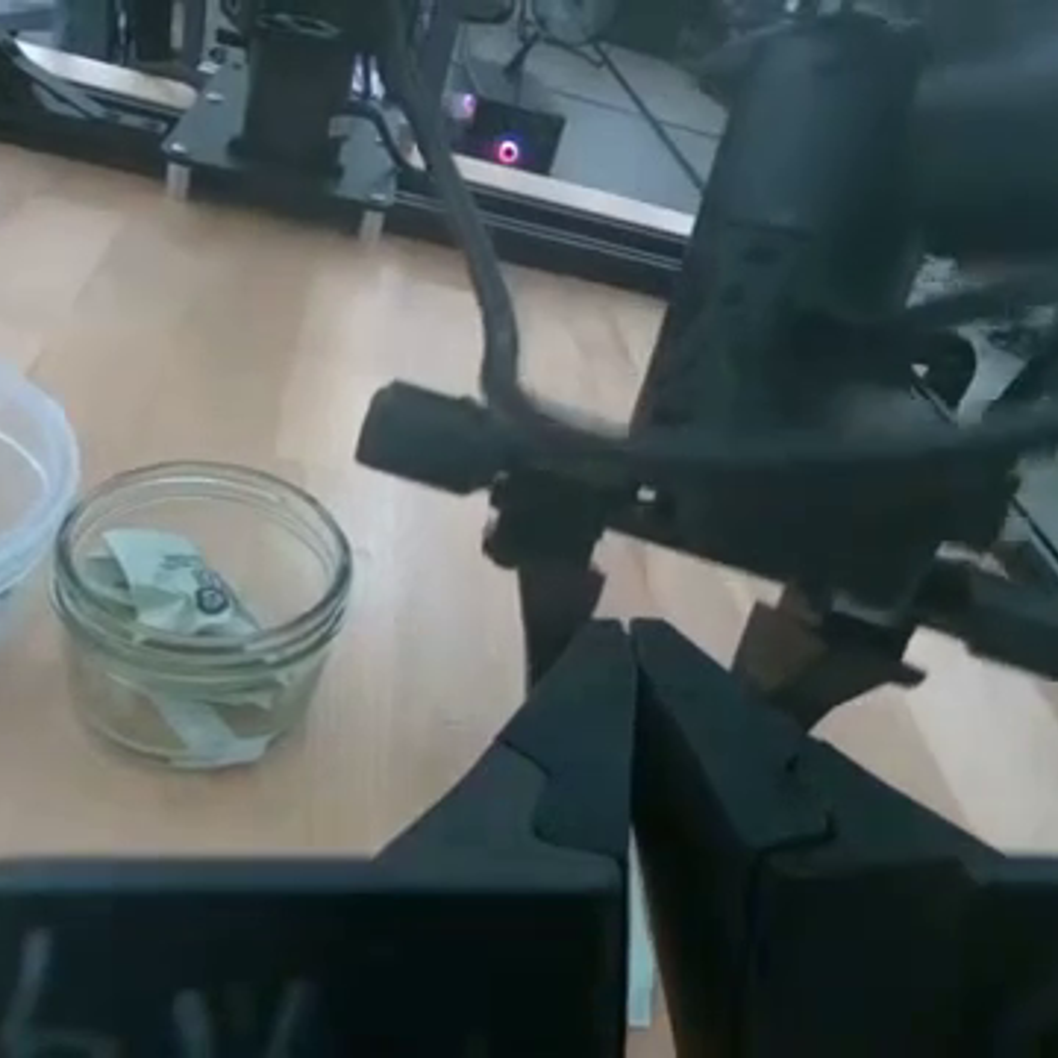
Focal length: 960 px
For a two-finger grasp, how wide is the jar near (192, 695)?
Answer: Approximately 66 millimeters
